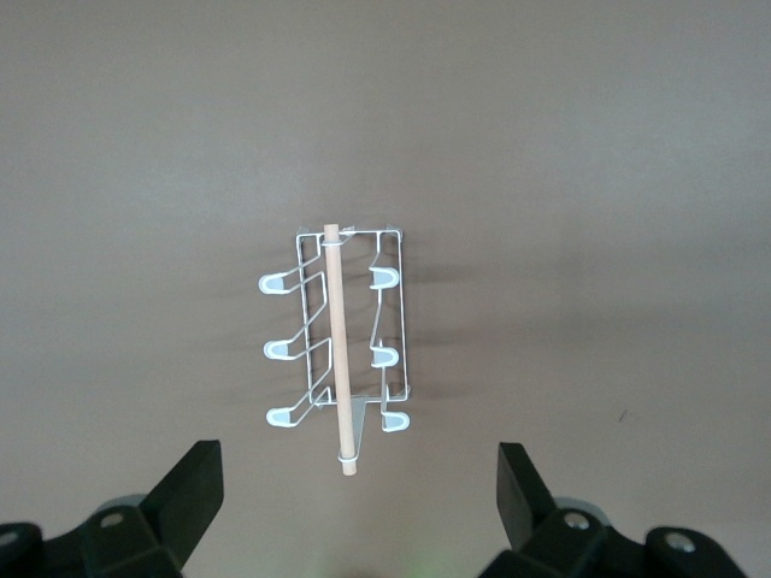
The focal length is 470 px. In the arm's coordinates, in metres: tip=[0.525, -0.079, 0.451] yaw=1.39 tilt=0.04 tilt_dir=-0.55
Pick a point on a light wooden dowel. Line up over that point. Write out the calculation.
Light wooden dowel: pixel (330, 229)
Where the gripper would land: (387, 297)
Offset right in the image ≈ -0.045 m
Offset up in the image ≈ 0.087 m
Image right, in the arm's axes = (cos(yaw), sin(yaw)) = (cos(1.39), sin(1.39)) = (0.180, 0.984)
Image up, in the arm's axes = (-sin(yaw), cos(yaw)) = (-0.984, 0.180)
Move = offset right · image right + offset up · image up = -0.045 · (0.180, 0.984) + 0.087 · (-0.984, 0.180) = (-0.094, -0.029) m
New position = tip + move = (0.525, -0.079) + (-0.094, -0.029) = (0.431, -0.108) m
Length of the move = √((-0.094)² + (-0.029)²) = 0.098 m
Lined up before the move (within 0.02 m)? 0.098 ≥ 0.02, so no
